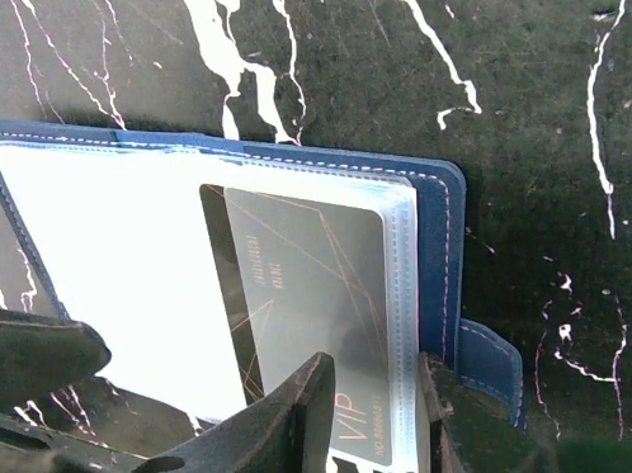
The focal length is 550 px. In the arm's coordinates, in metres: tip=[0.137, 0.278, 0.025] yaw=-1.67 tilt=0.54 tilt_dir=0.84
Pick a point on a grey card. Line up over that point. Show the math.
Grey card: at (296, 246)
Where the gripper would land: (375, 358)
Error right in the picture ≈ -0.022 m
Error up in the picture ≈ 0.030 m
Picture right, in the arm's axes = (cos(yaw), sin(yaw)) = (cos(-1.67), sin(-1.67)) = (-0.099, -0.995)
Picture up, in the arm's axes = (-sin(yaw), cos(yaw)) = (0.995, -0.099)
Move = error right · picture right + error up · picture up = -0.022 · (-0.099, -0.995) + 0.030 · (0.995, -0.099) = (0.032, 0.019) m
New position = tip + move = (0.137, 0.278) + (0.032, 0.019) = (0.169, 0.297) m
Distance to move = √(0.032² + 0.019²) = 0.037 m
Lined up to begin with (within 0.02 m)? 0.037 ≥ 0.02, so no
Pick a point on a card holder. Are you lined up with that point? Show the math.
Card holder: at (482, 358)
Where the gripper would land: (375, 358)
Error right in the picture ≈ 0.029 m
Error up in the picture ≈ 0.005 m
Picture right, in the arm's axes = (cos(yaw), sin(yaw)) = (cos(-1.67), sin(-1.67)) = (-0.099, -0.995)
Picture up, in the arm's axes = (-sin(yaw), cos(yaw)) = (0.995, -0.099)
Move = error right · picture right + error up · picture up = 0.029 · (-0.099, -0.995) + 0.005 · (0.995, -0.099) = (0.002, -0.029) m
New position = tip + move = (0.137, 0.278) + (0.002, -0.029) = (0.139, 0.249) m
Distance to move = √(0.002² + (-0.029)²) = 0.029 m
Lined up (within 0.02 m)? 0.029 ≥ 0.02, so no
